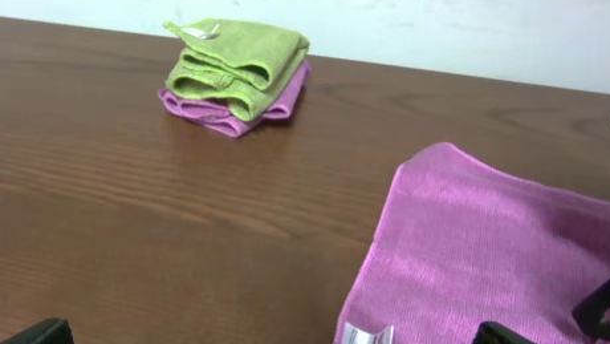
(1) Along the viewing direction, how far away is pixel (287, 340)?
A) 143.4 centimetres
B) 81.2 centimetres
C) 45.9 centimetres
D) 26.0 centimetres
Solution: D)
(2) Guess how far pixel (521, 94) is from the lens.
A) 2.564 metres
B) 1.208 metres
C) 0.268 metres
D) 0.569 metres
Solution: D)
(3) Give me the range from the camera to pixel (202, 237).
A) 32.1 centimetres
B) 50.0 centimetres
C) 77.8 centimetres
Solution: A)
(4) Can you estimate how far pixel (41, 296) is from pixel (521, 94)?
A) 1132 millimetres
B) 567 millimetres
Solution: B)
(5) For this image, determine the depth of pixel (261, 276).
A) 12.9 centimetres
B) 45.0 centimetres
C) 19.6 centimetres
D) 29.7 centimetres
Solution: D)
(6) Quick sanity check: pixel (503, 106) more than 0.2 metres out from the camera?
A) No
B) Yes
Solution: B)
